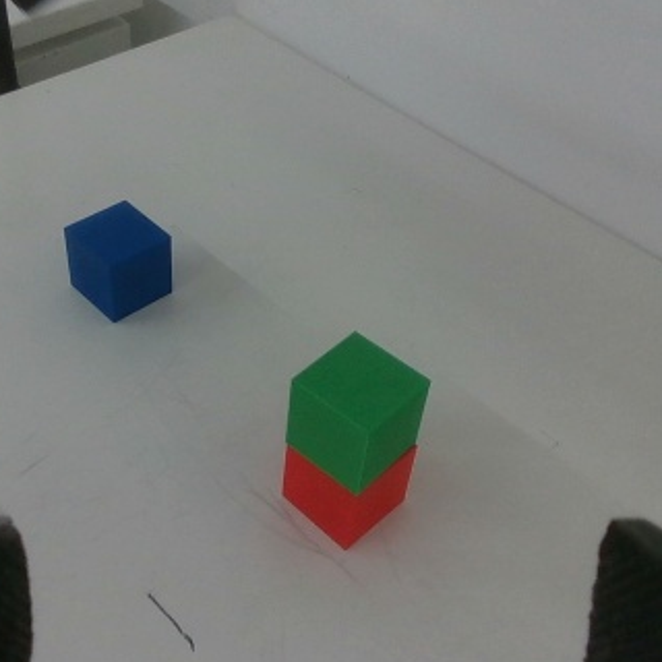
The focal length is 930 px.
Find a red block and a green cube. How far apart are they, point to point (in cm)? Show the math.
Red block: at (342, 514), depth: about 49.9 cm
Green cube: at (360, 392), depth: about 45.8 cm
Offset across the image: about 6.8 cm
Depth offset = 49.9 - 45.8 = 4.1 cm
Straight-line distance = sqrt(offset across the image^2 + depth offset^2) = sqrt(6.8^2 + 4.1^2) = 7.9 cm
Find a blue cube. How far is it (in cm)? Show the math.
Position in the image: (116, 245)
Edges: (97, 213), (142, 304)
Span in the image = sqrt((142 - 97)^2 + (304 - 213)^2) = 102 px
Real span: about 6.7 cm
Depth = focal length * real span / span in the image = 930 * 6.7 / 102 = 61.1 cm
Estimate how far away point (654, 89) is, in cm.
64.8
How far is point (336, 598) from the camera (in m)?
0.496
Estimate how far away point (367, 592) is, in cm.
50.0
